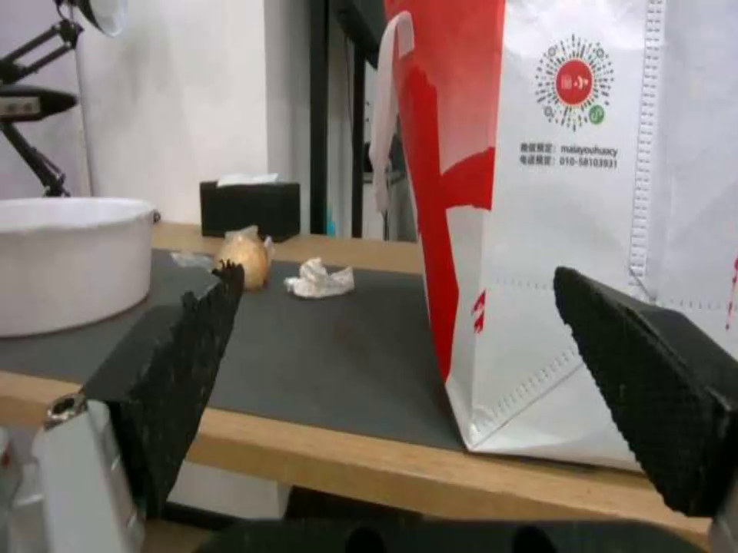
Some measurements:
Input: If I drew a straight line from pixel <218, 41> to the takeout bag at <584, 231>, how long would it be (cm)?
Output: A string stretched from pixel <218, 41> to the takeout bag at <584, 231> would measure 97.2 cm.
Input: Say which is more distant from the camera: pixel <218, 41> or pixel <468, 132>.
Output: Looking at pixel <218, 41> and pixel <468, 132>, the one further back is pixel <218, 41>.
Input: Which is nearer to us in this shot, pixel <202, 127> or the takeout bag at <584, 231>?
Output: Measured from the camera, the closer of pixel <202, 127> and the takeout bag at <584, 231> is the takeout bag at <584, 231>.
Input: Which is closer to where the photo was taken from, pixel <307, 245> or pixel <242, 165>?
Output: For pixel <307, 245> versus pixel <242, 165>, closer to the camera is pixel <307, 245>.
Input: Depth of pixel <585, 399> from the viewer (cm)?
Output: Pixel <585, 399> sits 24.3 cm from the camera.
